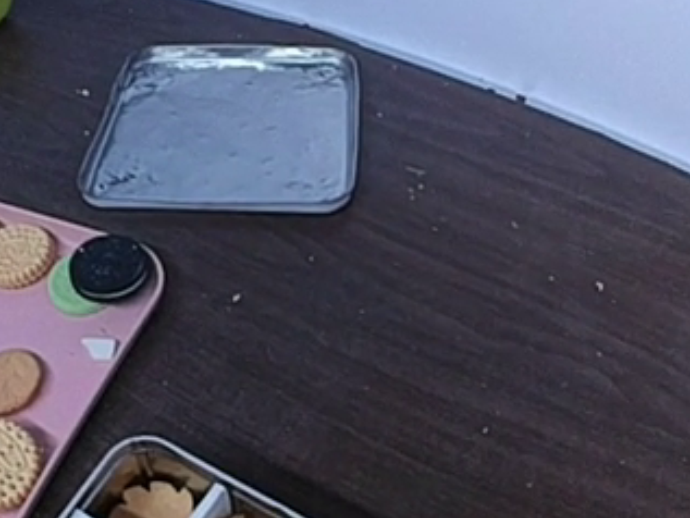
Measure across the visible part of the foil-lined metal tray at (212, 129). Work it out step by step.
Physical size ≈ 19.0 cm
Edges: (99, 129), (358, 129)
Size in pixels = 358 − 99 = 259 px
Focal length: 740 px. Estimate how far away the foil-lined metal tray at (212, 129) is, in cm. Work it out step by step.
Depth = focal length × physical size ÷ size in pixels = 740 × 19.0 ÷ 259 = 54.3 cm
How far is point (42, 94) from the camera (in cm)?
55.1
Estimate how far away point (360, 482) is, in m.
0.357
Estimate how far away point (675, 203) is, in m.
0.496
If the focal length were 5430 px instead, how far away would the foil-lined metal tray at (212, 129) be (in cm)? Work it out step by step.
Depth = focal length × physical size ÷ size in pixels = 5430 × 19.0 ÷ 259 = 398.3 cm
